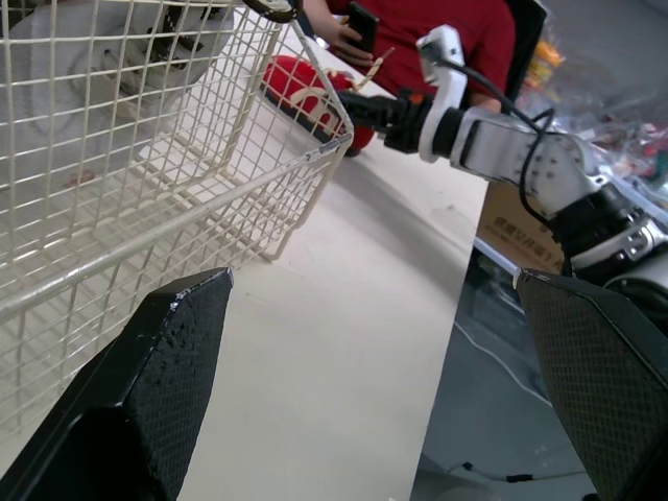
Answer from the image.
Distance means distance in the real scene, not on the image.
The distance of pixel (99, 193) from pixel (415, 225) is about twenty-seven centimetres.
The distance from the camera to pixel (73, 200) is twenty-one centimetres.
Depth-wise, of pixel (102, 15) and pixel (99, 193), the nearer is pixel (102, 15).
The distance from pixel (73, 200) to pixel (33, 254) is three centimetres.
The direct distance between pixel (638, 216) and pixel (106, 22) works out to thirty-six centimetres.
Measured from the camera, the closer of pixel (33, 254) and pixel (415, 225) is pixel (33, 254).
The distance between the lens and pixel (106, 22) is fifteen centimetres.
